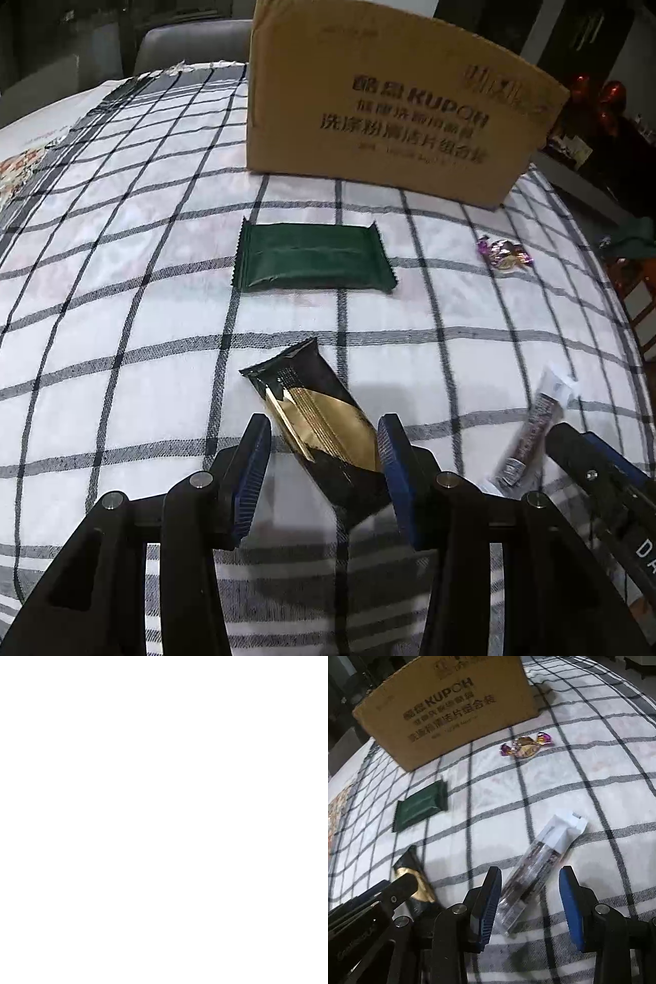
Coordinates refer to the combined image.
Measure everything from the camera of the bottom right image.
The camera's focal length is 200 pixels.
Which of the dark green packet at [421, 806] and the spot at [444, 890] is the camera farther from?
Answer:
The dark green packet at [421, 806]
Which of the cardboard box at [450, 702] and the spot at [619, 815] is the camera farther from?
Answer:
The cardboard box at [450, 702]
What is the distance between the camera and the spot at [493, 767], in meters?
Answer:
0.230 m
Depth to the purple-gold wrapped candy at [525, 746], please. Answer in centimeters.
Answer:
20.3 cm
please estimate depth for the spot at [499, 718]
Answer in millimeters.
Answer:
246 mm
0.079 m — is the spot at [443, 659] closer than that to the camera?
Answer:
No
